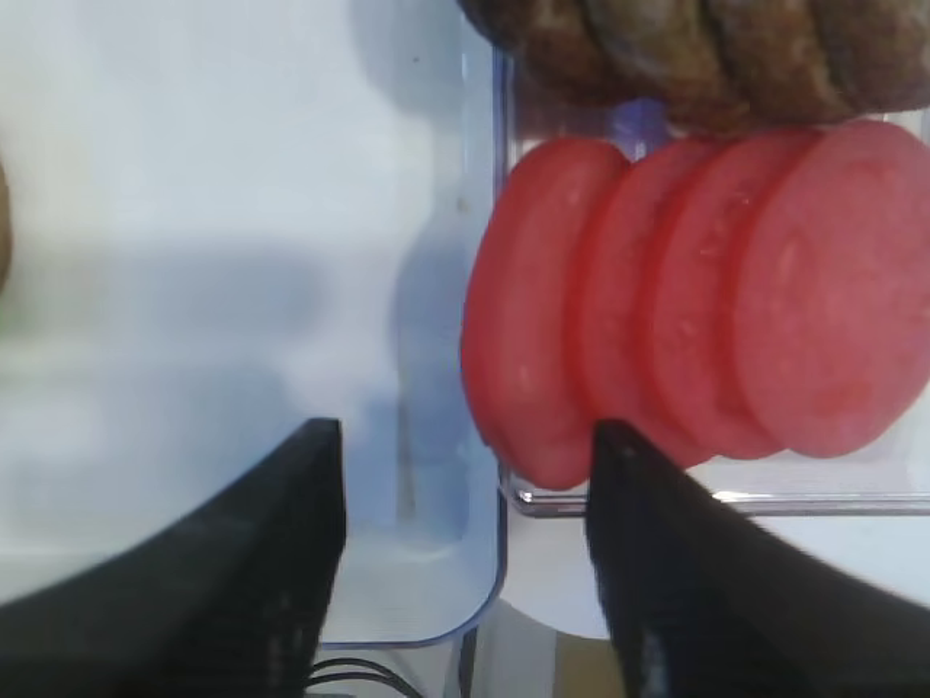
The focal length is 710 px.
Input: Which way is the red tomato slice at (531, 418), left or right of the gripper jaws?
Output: right
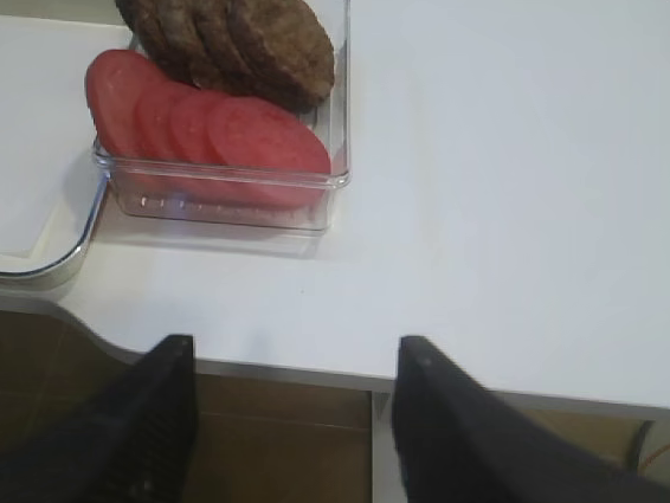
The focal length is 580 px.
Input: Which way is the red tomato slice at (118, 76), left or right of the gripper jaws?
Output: left
